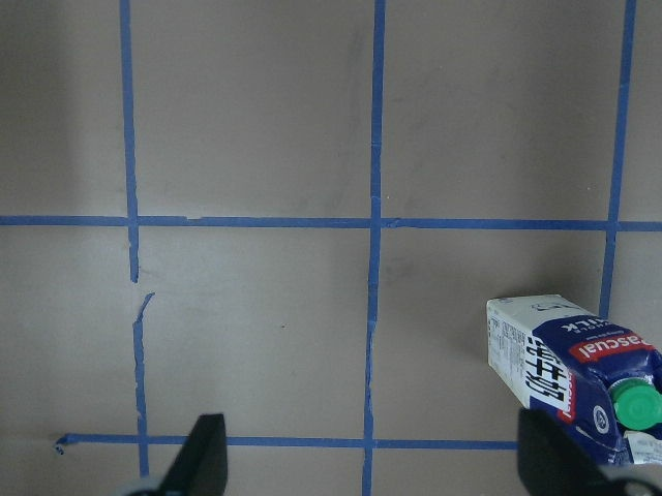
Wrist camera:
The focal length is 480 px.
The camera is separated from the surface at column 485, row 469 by 519 millimetres.
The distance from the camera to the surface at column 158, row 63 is 458 millimetres.
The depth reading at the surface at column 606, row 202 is 475 millimetres.
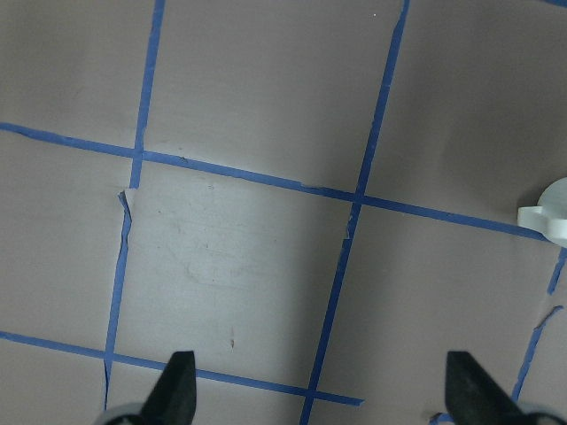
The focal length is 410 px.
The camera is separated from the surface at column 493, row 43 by 417 millimetres.
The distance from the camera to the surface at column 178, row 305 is 465 millimetres.
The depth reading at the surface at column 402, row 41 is 416 millimetres.
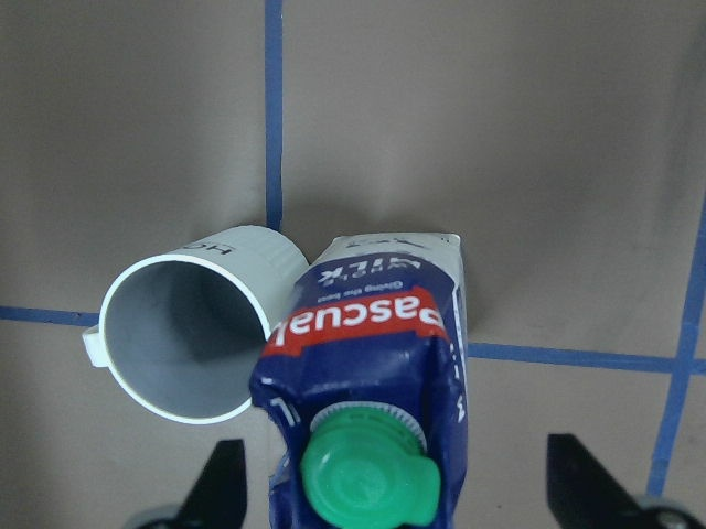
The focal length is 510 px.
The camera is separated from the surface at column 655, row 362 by 318 millimetres.
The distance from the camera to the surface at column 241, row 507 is 139 millimetres.
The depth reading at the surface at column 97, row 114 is 326 millimetres.
